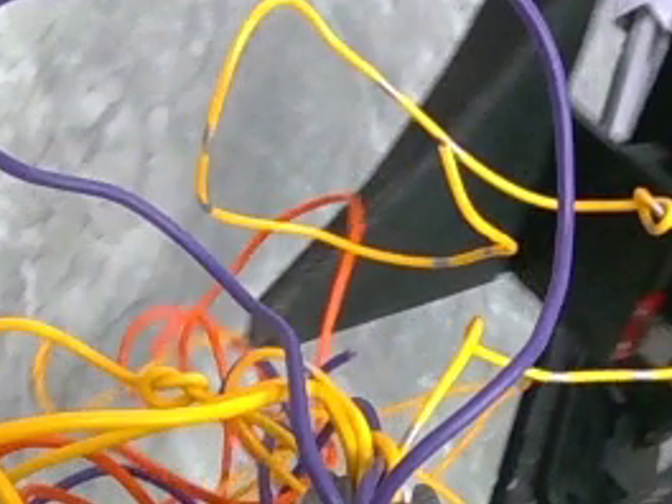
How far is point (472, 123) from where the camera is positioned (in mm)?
239

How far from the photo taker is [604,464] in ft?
1.50

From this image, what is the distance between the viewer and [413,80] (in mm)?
493

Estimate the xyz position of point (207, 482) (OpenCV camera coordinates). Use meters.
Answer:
(-0.039, 0.070, 0.334)

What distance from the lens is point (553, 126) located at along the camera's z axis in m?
0.25

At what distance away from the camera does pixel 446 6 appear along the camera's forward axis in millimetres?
538

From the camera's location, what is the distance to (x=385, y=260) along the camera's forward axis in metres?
0.24

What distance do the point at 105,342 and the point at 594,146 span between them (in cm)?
15.7

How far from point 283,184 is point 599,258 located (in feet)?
0.58

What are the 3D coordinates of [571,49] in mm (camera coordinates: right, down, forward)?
(52, -44, 242)

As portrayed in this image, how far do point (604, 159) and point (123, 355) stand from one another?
156mm

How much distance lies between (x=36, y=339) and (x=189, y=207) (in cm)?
8.0

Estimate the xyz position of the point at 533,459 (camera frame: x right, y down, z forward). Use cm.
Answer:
(8.3, 8.7, 45.3)

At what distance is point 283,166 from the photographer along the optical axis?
1.349ft

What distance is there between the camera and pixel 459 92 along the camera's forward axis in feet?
0.79

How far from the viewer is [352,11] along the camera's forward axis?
18.87 inches
